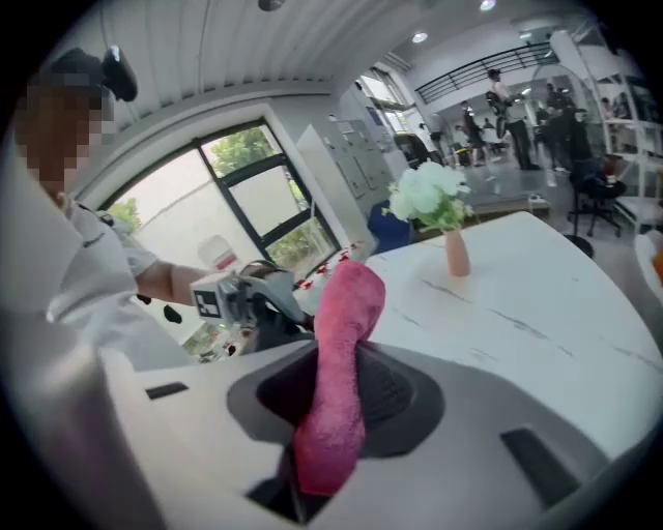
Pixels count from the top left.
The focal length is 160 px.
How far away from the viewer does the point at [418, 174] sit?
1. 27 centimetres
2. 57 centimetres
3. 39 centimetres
1. 27 centimetres
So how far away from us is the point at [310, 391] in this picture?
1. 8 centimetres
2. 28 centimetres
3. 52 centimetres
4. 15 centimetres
1. 8 centimetres
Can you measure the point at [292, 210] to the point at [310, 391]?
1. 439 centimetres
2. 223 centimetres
2. 223 centimetres
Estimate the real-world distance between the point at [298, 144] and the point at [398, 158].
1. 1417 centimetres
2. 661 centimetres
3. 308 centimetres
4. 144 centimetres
4. 144 centimetres
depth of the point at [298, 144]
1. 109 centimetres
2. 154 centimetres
2. 154 centimetres
